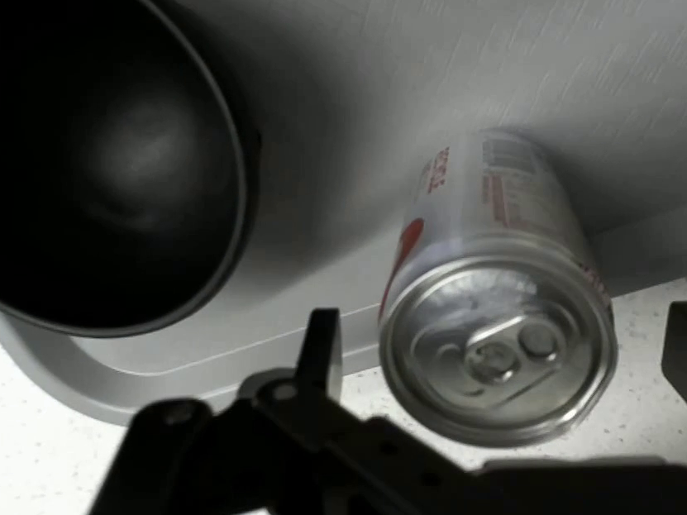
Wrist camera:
camera depth of the point at (440,348) (cm) = 14.0
the point at (672,4) vs the point at (657,481) nearer = point at (657,481)
the point at (469,494)–the point at (593,103) distance (cm) = 17.1
distance from the point at (672,4) to the point at (111,128) (cm) = 20.2
